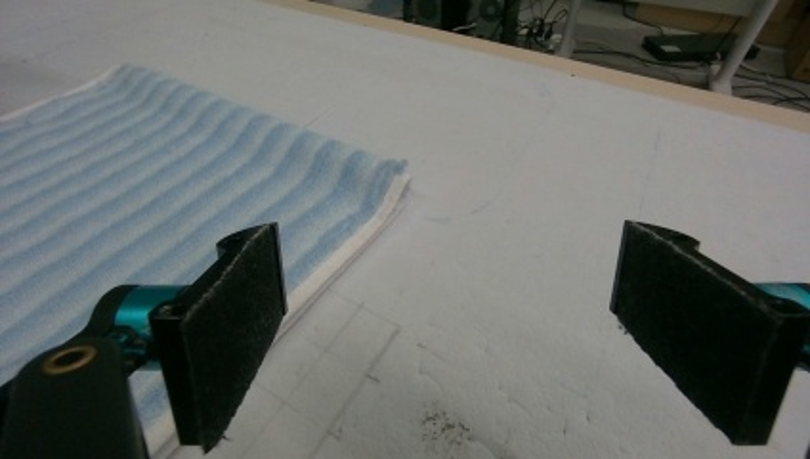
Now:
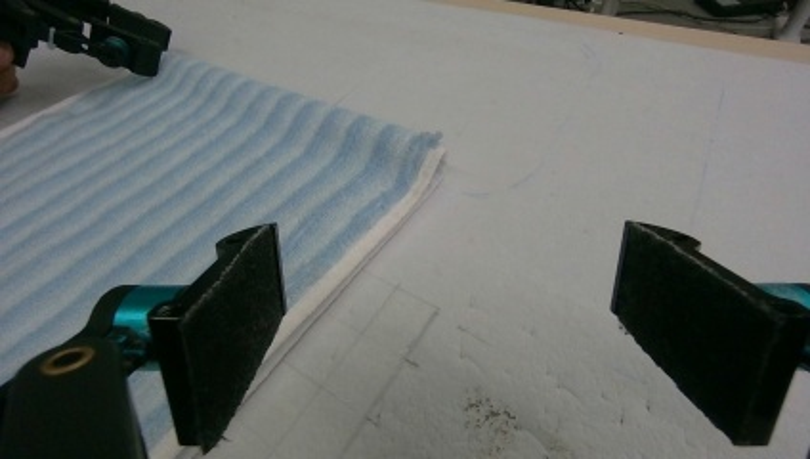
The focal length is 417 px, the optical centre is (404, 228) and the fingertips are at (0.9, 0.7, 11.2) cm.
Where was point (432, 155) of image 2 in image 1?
[398, 181]
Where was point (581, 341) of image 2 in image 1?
[531, 358]
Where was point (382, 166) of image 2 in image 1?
[350, 190]
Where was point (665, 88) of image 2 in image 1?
[611, 128]
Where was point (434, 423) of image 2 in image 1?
[393, 436]
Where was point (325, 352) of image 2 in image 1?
[290, 368]
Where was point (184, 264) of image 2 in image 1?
[148, 280]
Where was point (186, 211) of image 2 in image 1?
[152, 226]
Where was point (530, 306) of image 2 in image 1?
[485, 325]
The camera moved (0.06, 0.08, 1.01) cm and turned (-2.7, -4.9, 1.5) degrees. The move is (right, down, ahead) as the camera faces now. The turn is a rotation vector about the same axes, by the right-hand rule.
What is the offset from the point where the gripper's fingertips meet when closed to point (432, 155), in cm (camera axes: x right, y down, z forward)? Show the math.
Same point in image 1: (398, 181)
Lens distortion: small
Without the rotation = (398, 181) rotated by (2.7, 4.9, -1.5) degrees = (432, 161)
Disparity in y = 161 - 155 = 6 px, too small to triangulate
Estimated depth ≈ 22.2 cm
Right of the camera = (x - centre x) · depth / focal length = (432 - 404) · 22.2 / 417 = 1.5 cm
Down from the camera = (y - centre y) · depth / focal length = (155 - 228) · 22.2 / 417 = -3.9 cm
From the fingertips = (right, down, depth) - fingertips = (1.5, -3.9, 22.2) - (0.9, 0.7, 11.2) = (0.6, -4.6, 11.0) cm
Between the fingers? no
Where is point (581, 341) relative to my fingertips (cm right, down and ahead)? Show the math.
Same point in image 1: (531, 358)
Lens distortion: small
Without the rotation = (531, 358) rotated by (2.7, 4.9, -1.5) degrees = (572, 336)
Disparity in x = 572 - 581 = -9 px, too small to triangulate
Estimated depth ≈ 14.9 cm
Right of the camera = (x - centre x) · depth / focal length = (581 - 404) · 14.9 / 417 = 6.3 cm
Down from the camera = (y - centre y) · depth / focal length = (341 - 228) · 14.9 / 417 = 4.0 cm
From the fingertips = (right, down, depth) - fingertips = (6.3, 4.0, 14.9) - (0.9, 0.7, 11.2) = (5.4, 3.3, 3.7) cm
Between the fingers? no
